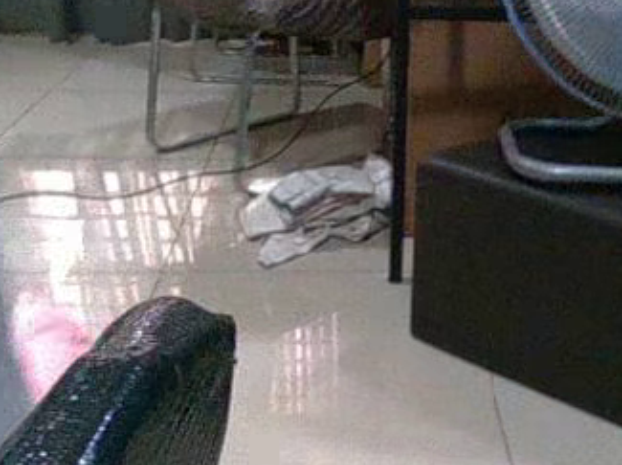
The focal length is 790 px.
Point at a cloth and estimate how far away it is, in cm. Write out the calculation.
Pixel: (307, 209)
Endpoints: (309, 171), (328, 239)
Size in pixels = sqrt((328 - 309)^2 + (239 - 171)^2) = 71 px
Actual size ≈ 14.1 cm
Distance from the camera = focal length * actual size / size in pixels = 790 * 14.1 / 71 = 156.9 cm
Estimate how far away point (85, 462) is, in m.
0.06
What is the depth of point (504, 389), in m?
1.13
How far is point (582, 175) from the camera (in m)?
0.98
